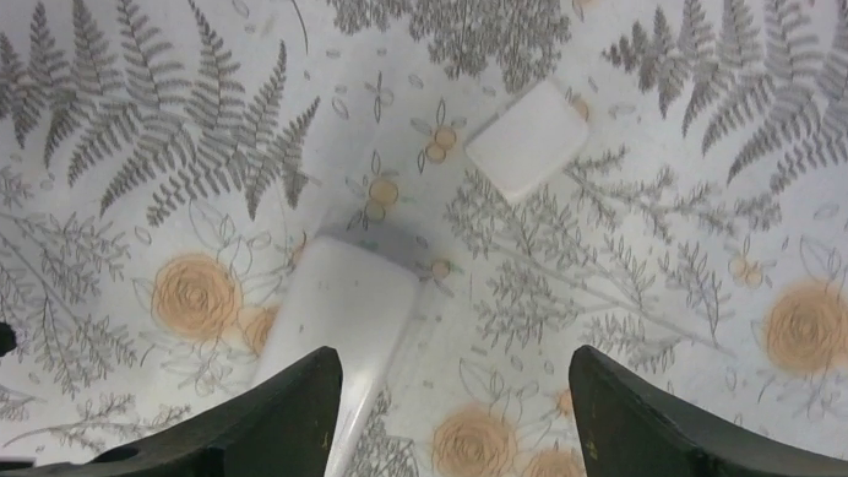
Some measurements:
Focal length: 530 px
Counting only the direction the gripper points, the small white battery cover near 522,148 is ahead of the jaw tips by 0.121 meters.
